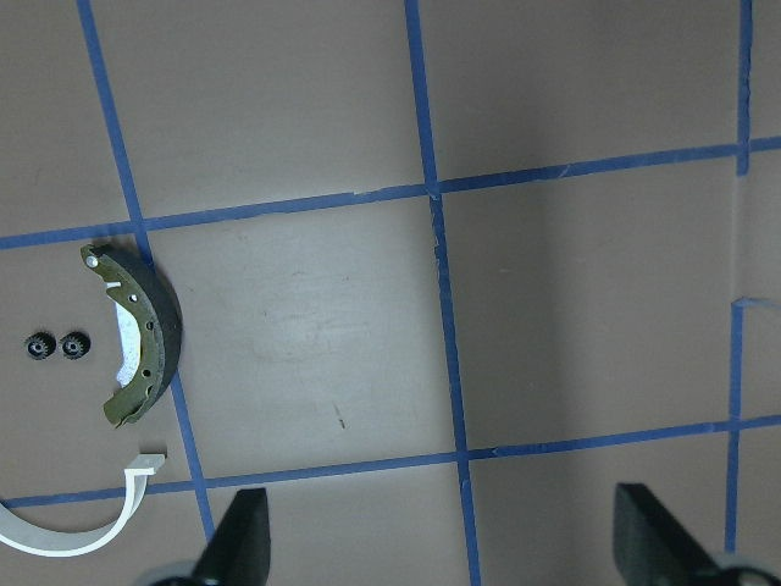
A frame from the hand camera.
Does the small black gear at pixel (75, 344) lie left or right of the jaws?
left

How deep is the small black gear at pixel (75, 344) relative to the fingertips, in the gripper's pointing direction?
~31.6 centimeters

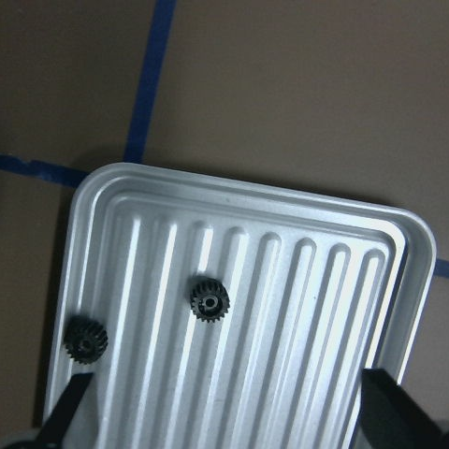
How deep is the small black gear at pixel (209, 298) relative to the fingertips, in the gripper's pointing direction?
~7.9 centimeters

